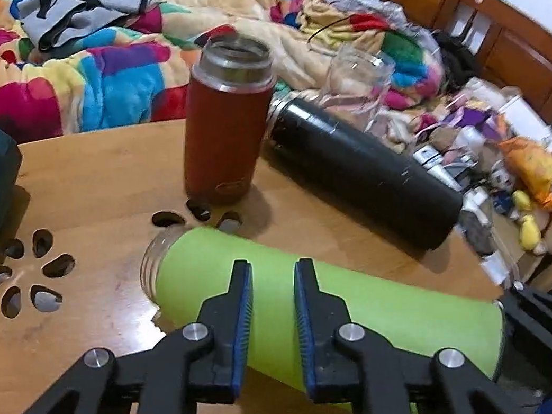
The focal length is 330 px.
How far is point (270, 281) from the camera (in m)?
0.135
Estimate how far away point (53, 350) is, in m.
0.147
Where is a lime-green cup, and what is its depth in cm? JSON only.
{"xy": [398, 316], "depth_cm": 11.6}
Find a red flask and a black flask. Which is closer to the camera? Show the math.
Red flask: at (225, 122), depth ≈ 21.0 cm
Black flask: at (365, 174), depth ≈ 27.4 cm
Depths: 21.0 < 27.4
Answer: red flask
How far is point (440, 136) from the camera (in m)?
0.801
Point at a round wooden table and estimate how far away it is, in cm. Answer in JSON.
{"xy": [74, 349], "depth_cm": 15.3}
